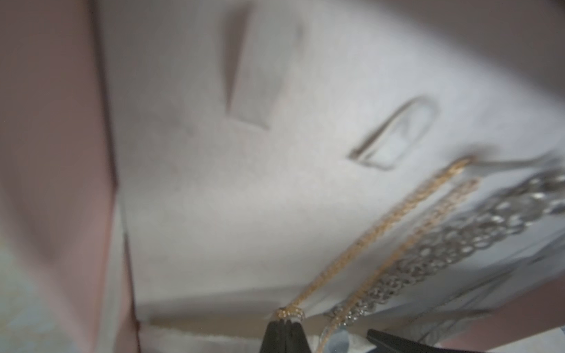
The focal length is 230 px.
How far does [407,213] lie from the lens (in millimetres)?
74

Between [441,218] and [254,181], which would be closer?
[254,181]

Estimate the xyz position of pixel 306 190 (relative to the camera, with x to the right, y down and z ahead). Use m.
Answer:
(0.006, 0.004, 0.061)

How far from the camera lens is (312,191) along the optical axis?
61 millimetres

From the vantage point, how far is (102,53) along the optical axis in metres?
0.042

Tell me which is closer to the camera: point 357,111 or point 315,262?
point 357,111

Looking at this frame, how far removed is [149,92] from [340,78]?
0.036 m

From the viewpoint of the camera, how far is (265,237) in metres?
0.071

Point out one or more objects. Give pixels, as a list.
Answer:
- gold chain (378, 228)

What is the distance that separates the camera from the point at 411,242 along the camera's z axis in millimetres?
86

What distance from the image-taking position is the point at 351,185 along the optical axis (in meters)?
0.062

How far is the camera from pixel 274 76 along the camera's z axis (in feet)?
0.147

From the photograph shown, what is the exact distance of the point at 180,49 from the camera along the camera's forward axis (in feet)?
0.139

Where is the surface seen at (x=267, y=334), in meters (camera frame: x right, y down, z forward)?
(-0.005, 0.053, 0.078)

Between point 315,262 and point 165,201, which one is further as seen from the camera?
point 315,262

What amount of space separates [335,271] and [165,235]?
2.52 inches

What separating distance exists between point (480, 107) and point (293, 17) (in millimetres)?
43

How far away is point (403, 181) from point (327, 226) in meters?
0.025
